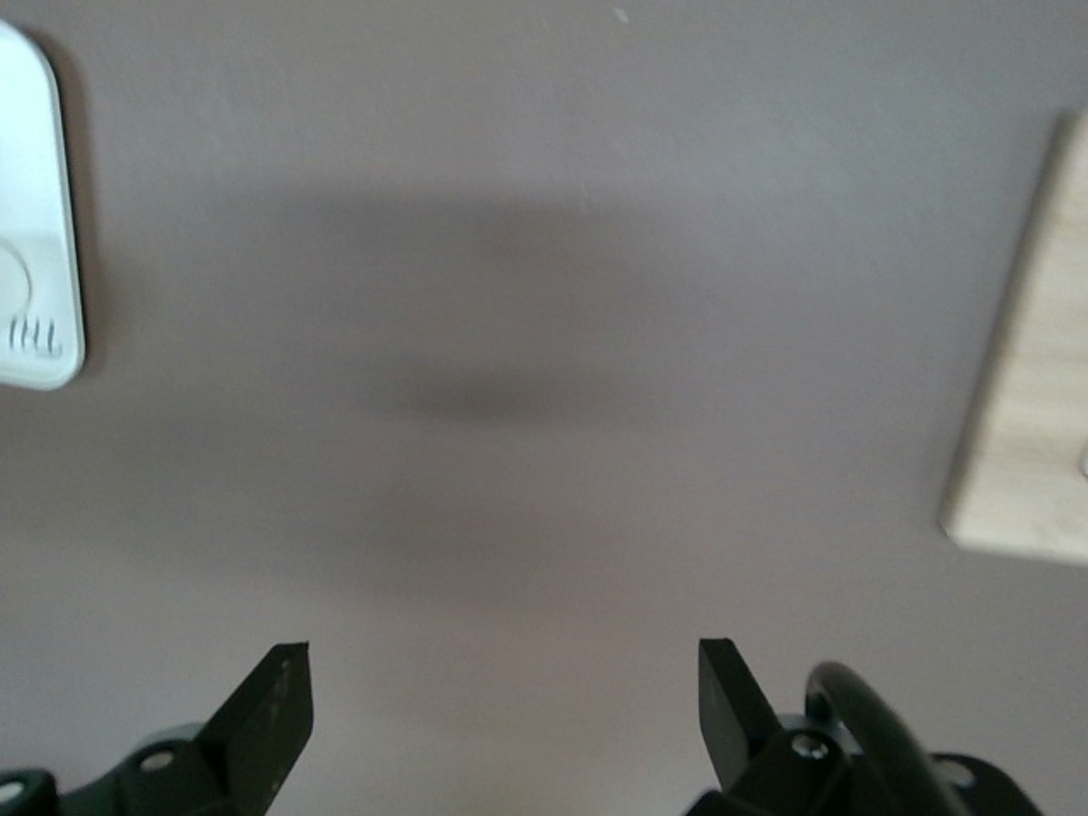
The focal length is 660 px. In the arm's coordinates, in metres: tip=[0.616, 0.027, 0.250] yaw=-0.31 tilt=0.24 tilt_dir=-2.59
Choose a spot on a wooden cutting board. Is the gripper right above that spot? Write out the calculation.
Wooden cutting board: at (1017, 500)
Spot straight below the gripper: (591, 386)
Offset right in the picture ≈ 0.248 m
Offset up in the picture ≈ -0.057 m
Picture right, in the arm's axes = (cos(yaw), sin(yaw)) = (cos(-0.31), sin(-0.31)) = (0.952, -0.305)
Picture up, in the arm's axes = (-sin(yaw), cos(yaw)) = (0.305, 0.952)
Move = offset right * picture right + offset up * picture up = 0.248 * (0.952, -0.305) + (-0.057) * (0.305, 0.952) = (0.219, -0.130) m
New position = tip + move = (0.616, 0.027) + (0.219, -0.130) = (0.835, -0.103) m
Distance to move = sqrt(0.219^2 + (-0.130)^2) = 0.255 m
Lined up (within 0.02 m)? 0.255 >= 0.02, so no
